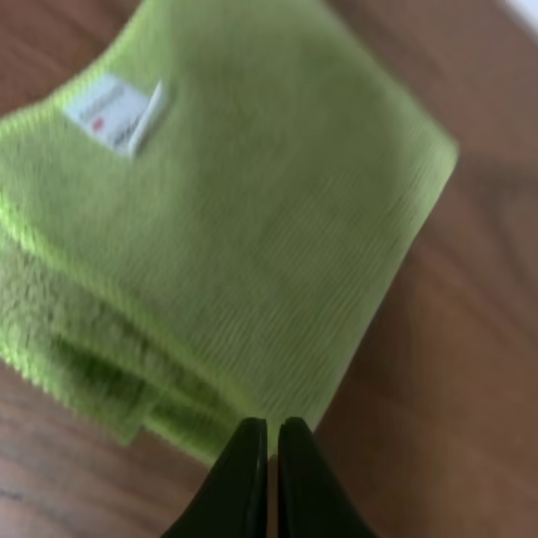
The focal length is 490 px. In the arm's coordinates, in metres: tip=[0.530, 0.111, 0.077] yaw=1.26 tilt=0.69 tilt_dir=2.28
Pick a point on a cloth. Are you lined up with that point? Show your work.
Cloth: pixel (192, 260)
Where the gripper would land if it went straight down: (190, 399)
Offset right in the picture ≈ 0.001 m
Offset up in the picture ≈ 0.043 m
Picture right, in the arm's axes = (cos(yaw), sin(yaw)) = (cos(1.26), sin(1.26)) = (0.306, 0.952)
Picture up, in the arm's axes = (-sin(yaw), cos(yaw)) = (-0.952, 0.306)
Move = offset right × picture right + offset up × picture up = 0.001 × (0.306, 0.952) + 0.043 × (-0.952, 0.306) = (-0.041, 0.014) m
Goal = tip + move = (0.530, 0.111) + (-0.041, 0.014) = (0.489, 0.125) m
Length of the move = √((-0.041)² + 0.014²) = 0.043 m
Lined up (within 0.02 m)? 0.043 ≥ 0.02, so no
